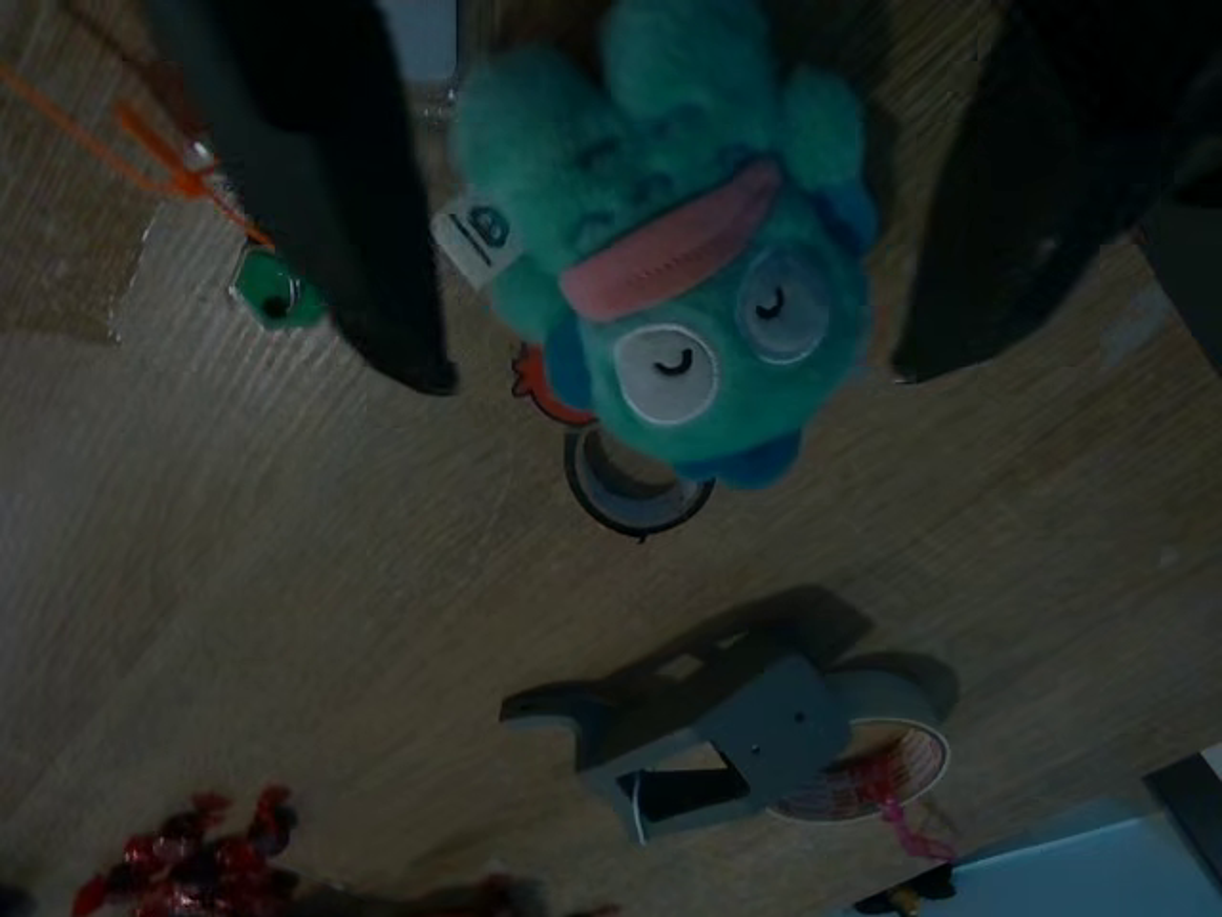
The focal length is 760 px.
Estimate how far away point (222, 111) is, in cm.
6.2
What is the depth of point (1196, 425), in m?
0.24
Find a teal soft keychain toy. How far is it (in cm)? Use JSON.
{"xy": [690, 205], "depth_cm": 14.3}
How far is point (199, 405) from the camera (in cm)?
23.0
